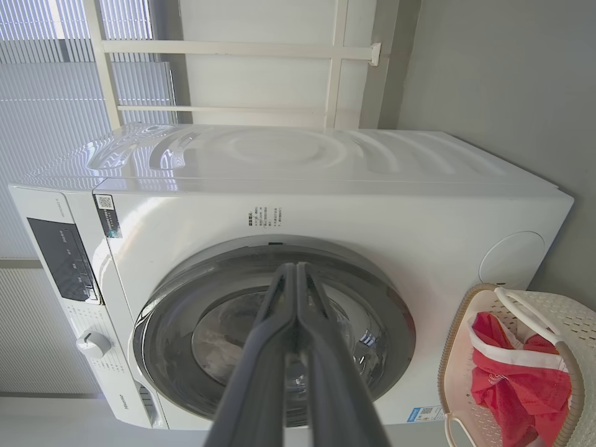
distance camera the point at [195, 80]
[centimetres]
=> Around 95.2 centimetres.
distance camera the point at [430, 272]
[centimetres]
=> Around 45.3 centimetres.
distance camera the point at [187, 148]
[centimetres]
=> Around 52.4 centimetres.
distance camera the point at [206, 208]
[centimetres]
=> Around 38.7 centimetres.
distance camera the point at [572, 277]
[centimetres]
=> Around 42.6 centimetres.
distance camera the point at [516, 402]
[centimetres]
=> Around 41.8 centimetres.
